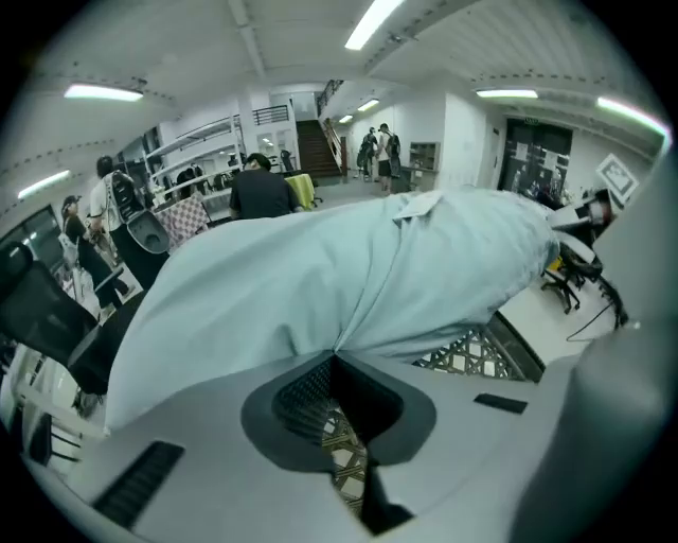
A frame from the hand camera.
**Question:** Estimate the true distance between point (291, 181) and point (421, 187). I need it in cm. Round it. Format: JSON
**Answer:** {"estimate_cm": 291}

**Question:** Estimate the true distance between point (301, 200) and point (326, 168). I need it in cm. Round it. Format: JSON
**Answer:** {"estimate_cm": 451}

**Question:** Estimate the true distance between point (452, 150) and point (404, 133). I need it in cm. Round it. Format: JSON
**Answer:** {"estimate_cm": 143}

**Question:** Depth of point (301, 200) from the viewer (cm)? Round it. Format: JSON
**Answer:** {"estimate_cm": 172}

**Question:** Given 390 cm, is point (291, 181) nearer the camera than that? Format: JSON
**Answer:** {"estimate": true}

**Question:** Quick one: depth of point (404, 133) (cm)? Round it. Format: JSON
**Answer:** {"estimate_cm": 314}

